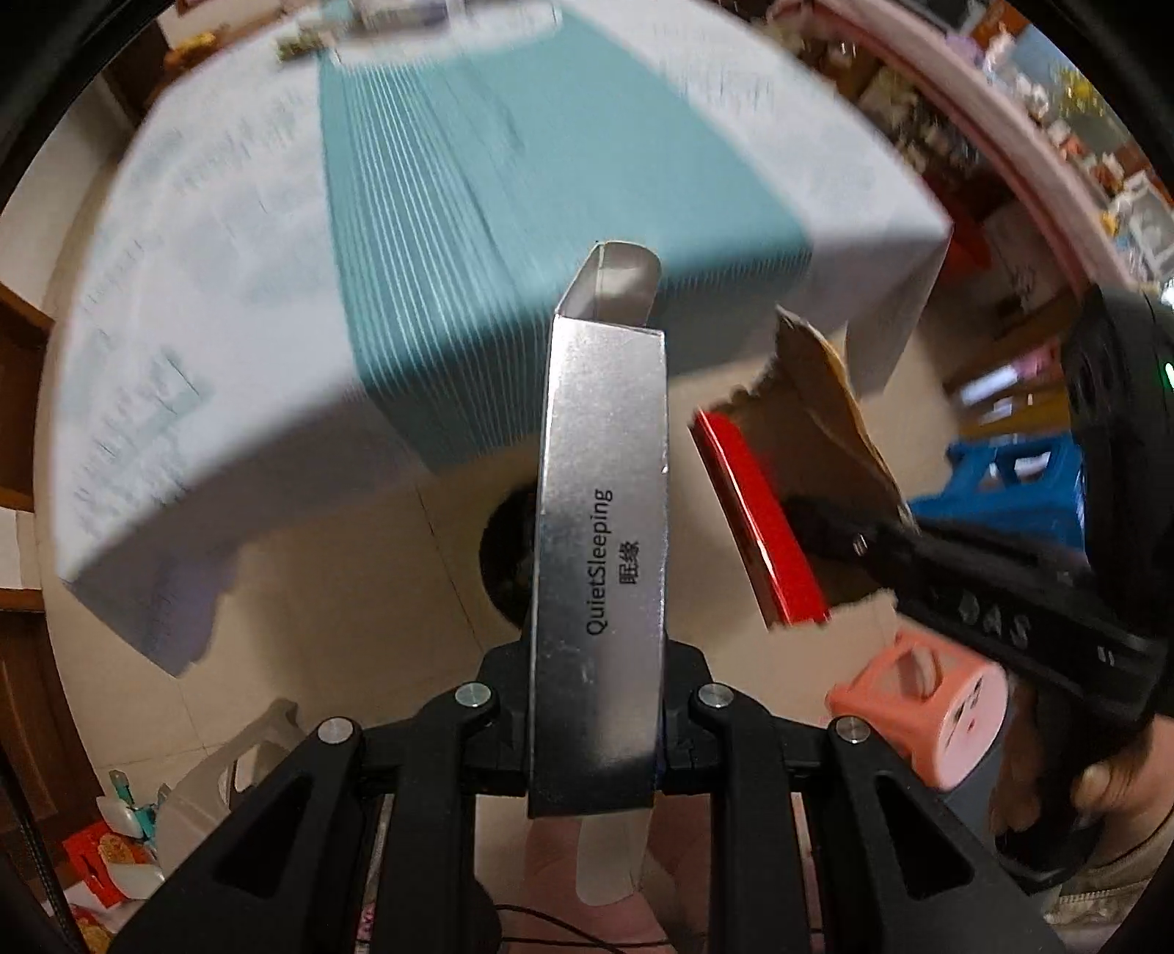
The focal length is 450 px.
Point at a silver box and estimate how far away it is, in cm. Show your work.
Pixel: (601, 538)
Edge pixels: (534, 565), (665, 569)
Size in the image = √((665 - 534)² + (569 - 565)²) = 131 px
Actual size ≈ 2.3 cm
Distance = focal length · actual size / size in the image = 450 · 2.3 / 131 = 7.9 cm
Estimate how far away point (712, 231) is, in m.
0.182
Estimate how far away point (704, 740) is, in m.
0.071
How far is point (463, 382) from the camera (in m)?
0.187
